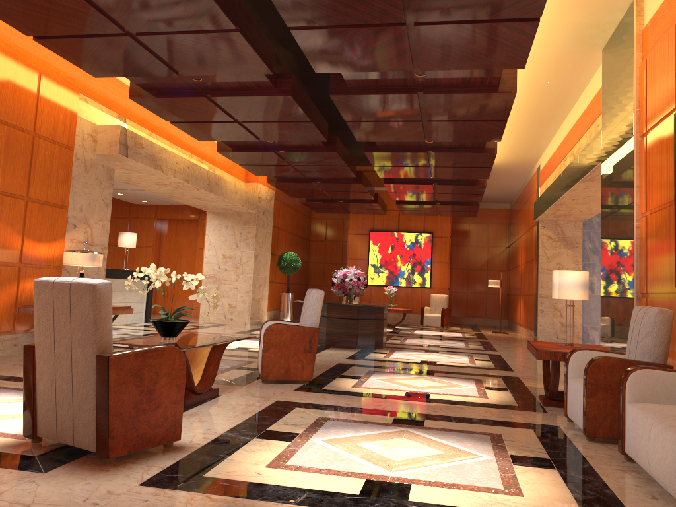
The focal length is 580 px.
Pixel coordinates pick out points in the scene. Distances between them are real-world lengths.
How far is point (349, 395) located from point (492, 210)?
618 inches

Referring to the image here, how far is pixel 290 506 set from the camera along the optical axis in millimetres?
2613

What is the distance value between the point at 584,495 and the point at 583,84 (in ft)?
23.4

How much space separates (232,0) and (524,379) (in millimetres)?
5377

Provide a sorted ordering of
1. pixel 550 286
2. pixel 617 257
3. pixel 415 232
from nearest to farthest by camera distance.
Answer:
pixel 617 257 → pixel 550 286 → pixel 415 232

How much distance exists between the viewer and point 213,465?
3.15 metres

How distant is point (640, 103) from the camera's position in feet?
19.8

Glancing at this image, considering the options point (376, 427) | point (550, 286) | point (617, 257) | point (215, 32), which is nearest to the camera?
point (376, 427)

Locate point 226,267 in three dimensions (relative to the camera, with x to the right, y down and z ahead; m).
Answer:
(-2.75, 0.92, 14.38)

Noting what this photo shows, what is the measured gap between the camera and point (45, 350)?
10.7 feet

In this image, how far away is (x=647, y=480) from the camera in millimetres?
3266

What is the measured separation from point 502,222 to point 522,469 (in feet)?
56.8

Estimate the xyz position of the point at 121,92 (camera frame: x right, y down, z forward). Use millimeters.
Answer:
(-3341, -2126, 9012)

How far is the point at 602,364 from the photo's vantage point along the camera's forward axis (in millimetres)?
4108

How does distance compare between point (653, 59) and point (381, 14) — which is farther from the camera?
point (653, 59)

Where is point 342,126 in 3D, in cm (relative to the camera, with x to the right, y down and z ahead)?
(10, -204, 1152)

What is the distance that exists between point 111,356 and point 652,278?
4.81 metres

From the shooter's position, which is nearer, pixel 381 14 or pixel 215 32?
pixel 381 14

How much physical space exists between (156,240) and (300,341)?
1149 centimetres

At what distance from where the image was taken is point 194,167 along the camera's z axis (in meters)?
10.9

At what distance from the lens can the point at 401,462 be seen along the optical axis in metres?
3.38

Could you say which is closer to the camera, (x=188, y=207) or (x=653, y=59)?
(x=653, y=59)

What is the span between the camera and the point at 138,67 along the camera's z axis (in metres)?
6.41
